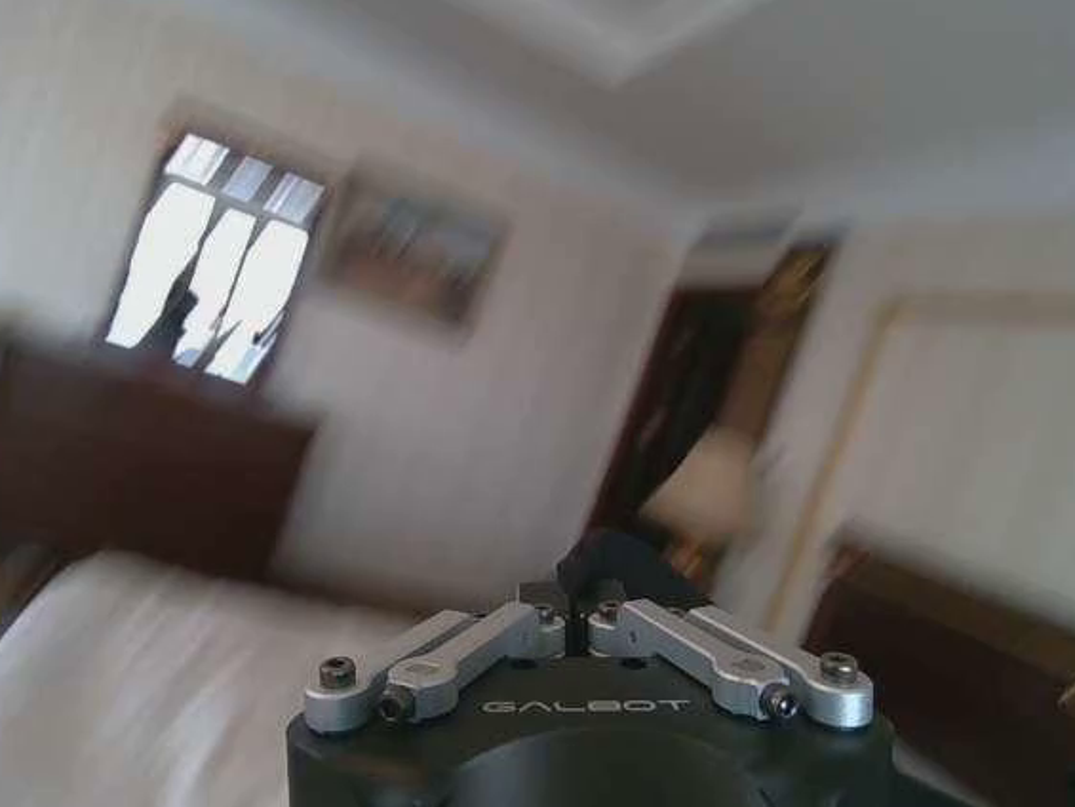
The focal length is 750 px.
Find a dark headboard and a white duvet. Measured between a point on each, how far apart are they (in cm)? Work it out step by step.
Dark headboard: pixel (1007, 697), depth ≈ 175.6 cm
White duvet: pixel (111, 739), depth ≈ 104.8 cm
Offset in the image plane ≈ 173.6 cm
Depth offset = 175.6 - 104.8 = 70.8 cm
Distance = sqrt(offset in the image plane^2 + depth offset^2) = sqrt(173.6^2 + 70.8^2) = 187.5 cm
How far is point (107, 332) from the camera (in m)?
3.00
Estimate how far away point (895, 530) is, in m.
2.21
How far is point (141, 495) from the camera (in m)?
2.77
